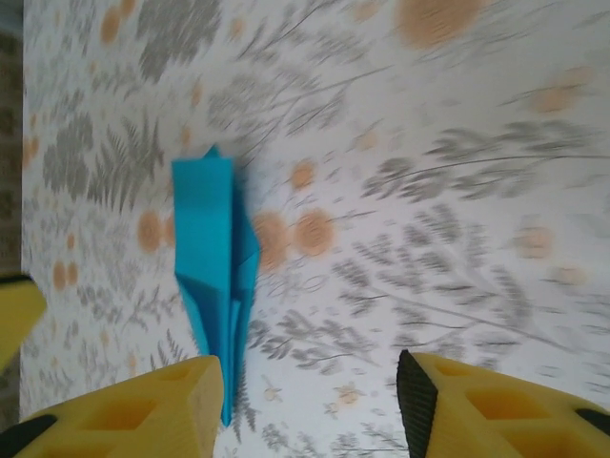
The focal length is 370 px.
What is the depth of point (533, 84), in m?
0.164
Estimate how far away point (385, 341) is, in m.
0.204
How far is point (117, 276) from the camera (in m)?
0.382
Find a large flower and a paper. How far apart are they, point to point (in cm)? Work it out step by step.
Large flower: pixel (315, 231), depth ≈ 23.4 cm
Paper: pixel (216, 243), depth ≈ 25.6 cm
Offset across the image ≈ 6.7 cm
Depth offset = 25.6 - 23.4 = 2.2 cm
Total distance = √(offset across the image² + depth offset²) = √(6.7² + 2.2²) = 7.1 cm
